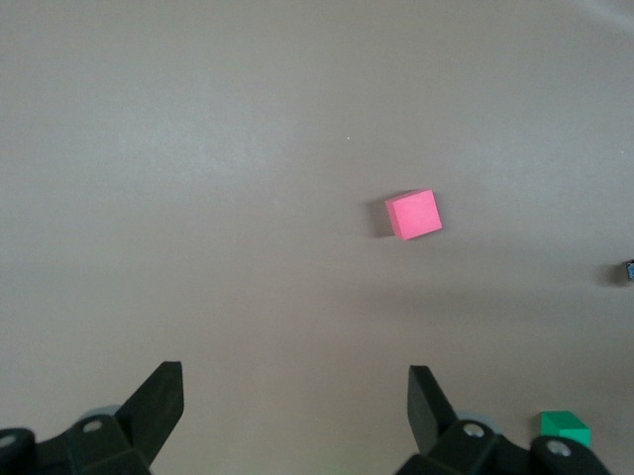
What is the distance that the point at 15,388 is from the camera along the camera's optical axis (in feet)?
2.138

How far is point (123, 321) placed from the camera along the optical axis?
0.637 meters

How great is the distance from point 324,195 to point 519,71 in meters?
0.354

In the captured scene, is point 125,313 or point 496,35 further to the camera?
point 125,313

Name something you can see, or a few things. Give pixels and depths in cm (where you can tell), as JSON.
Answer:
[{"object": "red cube", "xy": [412, 215], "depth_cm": 55.5}, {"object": "green cube", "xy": [565, 430]}]

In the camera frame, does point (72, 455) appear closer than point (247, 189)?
Yes

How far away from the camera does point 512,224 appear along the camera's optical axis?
61.6 centimetres

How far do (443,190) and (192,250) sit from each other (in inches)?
16.26

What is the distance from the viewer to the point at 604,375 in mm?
651

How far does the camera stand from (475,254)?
0.623m

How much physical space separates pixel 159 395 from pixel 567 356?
2.350 ft

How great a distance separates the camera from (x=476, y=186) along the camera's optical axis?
23.92 inches

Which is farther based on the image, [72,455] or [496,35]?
[496,35]

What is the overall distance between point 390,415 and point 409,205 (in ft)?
1.210

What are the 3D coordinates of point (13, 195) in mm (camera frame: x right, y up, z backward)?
(-490, 74, -608)

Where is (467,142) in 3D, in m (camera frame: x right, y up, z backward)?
(0.230, 0.155, -0.598)

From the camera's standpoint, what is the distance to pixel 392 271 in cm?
62.6

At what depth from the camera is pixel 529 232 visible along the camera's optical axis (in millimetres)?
617
